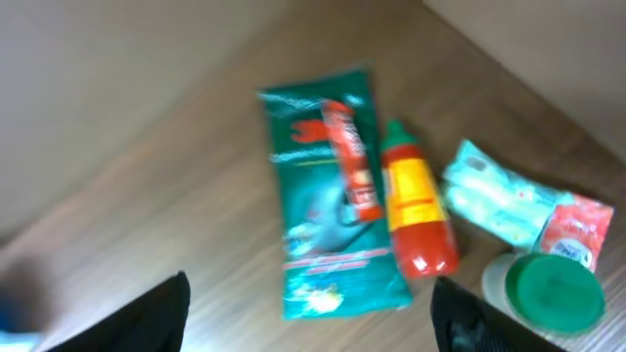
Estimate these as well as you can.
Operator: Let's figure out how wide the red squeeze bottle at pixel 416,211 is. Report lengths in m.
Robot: 0.06
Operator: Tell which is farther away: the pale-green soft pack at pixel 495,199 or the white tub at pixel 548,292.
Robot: pale-green soft pack
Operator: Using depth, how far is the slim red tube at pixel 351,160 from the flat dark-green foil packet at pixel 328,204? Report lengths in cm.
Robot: 6
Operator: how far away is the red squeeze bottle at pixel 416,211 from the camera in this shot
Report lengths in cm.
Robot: 33
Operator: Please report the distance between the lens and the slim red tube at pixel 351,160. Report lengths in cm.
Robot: 39
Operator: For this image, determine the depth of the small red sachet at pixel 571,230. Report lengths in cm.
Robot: 33
